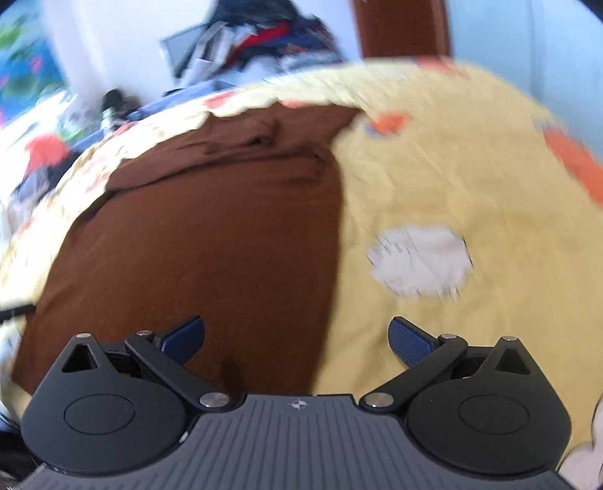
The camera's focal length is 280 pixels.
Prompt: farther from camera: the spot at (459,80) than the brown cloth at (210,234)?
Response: yes

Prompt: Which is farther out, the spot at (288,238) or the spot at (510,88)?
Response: spot at (510,88)

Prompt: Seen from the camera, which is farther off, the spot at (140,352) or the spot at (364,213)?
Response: spot at (364,213)

